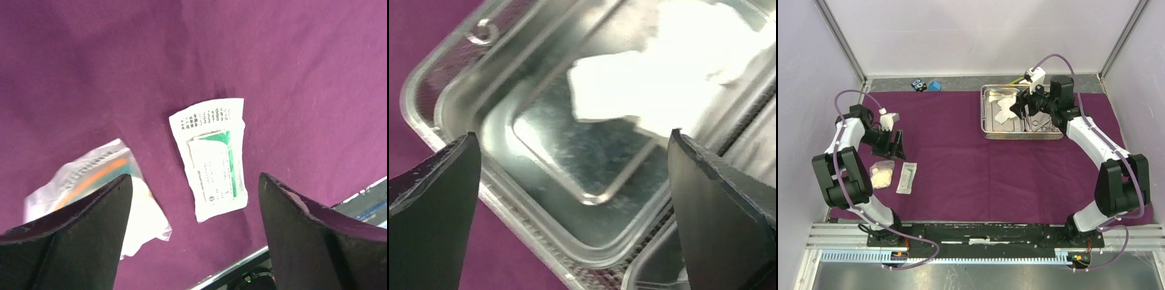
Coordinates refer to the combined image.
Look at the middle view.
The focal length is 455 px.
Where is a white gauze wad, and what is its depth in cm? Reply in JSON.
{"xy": [670, 65], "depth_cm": 34.1}
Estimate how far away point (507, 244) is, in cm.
32.1
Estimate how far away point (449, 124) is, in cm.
30.3
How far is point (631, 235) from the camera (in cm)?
27.8
